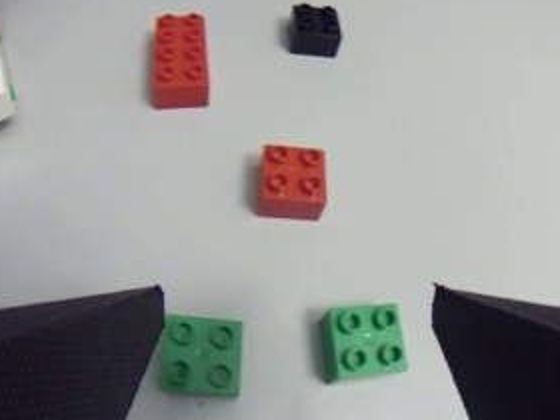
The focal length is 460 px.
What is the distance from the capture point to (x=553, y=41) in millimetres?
360

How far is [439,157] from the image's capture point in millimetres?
263

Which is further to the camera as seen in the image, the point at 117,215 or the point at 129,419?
the point at 117,215

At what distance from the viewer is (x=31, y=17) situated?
27.6 centimetres

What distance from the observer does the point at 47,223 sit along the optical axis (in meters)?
0.207

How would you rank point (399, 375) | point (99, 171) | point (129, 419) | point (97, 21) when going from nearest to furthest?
point (129, 419), point (399, 375), point (99, 171), point (97, 21)

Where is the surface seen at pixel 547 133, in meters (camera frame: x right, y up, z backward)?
(0.197, 0.055, -0.292)

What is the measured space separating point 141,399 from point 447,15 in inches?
14.10

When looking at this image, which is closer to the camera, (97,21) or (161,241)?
(161,241)

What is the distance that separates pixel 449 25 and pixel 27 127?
0.322 meters

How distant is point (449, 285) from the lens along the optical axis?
8.76 inches

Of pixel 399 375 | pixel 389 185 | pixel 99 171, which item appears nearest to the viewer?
pixel 399 375

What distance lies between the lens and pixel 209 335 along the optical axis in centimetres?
17.7

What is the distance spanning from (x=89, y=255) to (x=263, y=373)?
98mm

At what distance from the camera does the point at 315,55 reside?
28.9 centimetres

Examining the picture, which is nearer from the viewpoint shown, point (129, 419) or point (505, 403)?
point (505, 403)

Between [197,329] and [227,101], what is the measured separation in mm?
139

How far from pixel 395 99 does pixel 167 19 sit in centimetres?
15.4

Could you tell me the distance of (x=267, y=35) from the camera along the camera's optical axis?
294 millimetres

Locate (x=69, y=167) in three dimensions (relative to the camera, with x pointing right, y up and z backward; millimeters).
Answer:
(-113, 21, -224)

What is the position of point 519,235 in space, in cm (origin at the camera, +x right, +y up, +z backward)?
(14.1, -1.7, -24.4)

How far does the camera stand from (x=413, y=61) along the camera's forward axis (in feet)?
0.997

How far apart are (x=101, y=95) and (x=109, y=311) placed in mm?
201
